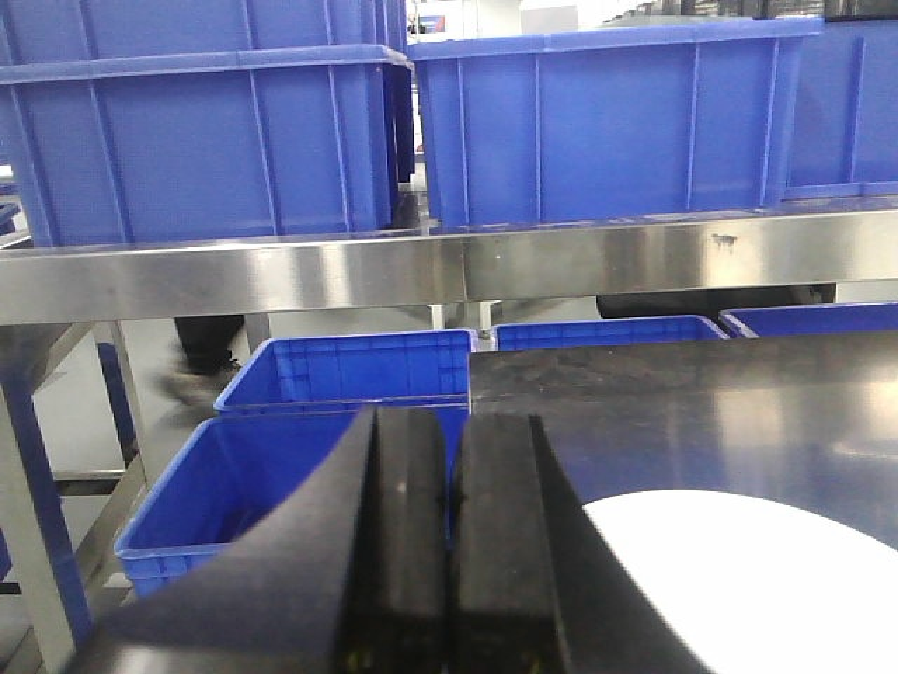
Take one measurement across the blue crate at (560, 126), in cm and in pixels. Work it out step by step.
True size ≈ 31.3 cm
Edges: (425, 136), (793, 109)
Size in pixels = √((793 - 425)² + (136 - 109)²) = 369 px
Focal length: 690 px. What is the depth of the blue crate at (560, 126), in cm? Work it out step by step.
Depth = focal length · true size / size in pixels = 690 · 31.3 / 369 = 58.5 cm
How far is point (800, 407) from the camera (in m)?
0.462
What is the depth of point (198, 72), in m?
0.560
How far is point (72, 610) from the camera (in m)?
0.752
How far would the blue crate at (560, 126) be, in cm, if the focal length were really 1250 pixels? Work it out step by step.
Depth = focal length · true size / size in pixels = 1250 · 31.3 / 369 = 106.0 cm
